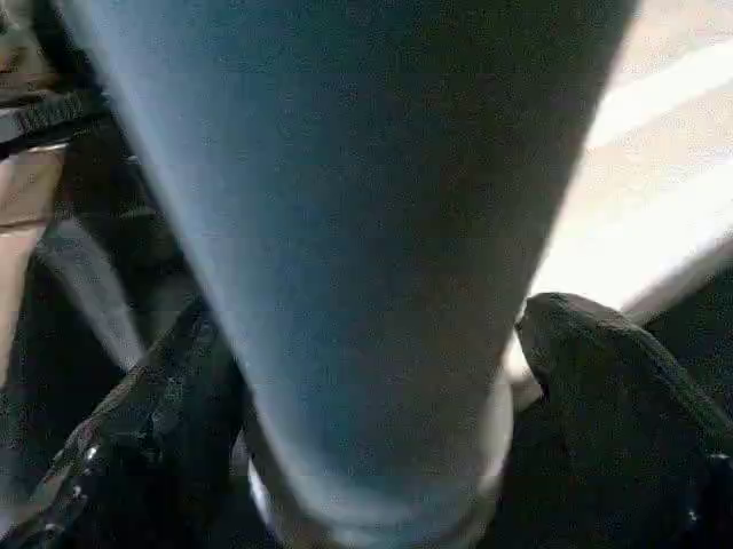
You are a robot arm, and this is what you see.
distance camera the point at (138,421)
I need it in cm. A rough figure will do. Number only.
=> 6
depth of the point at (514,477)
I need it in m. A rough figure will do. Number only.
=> 0.14
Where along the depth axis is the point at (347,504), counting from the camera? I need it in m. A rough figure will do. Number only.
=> 0.09
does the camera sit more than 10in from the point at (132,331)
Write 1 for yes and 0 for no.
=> 0
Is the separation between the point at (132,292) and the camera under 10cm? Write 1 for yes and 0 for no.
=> 0
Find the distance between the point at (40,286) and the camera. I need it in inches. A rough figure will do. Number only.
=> 7
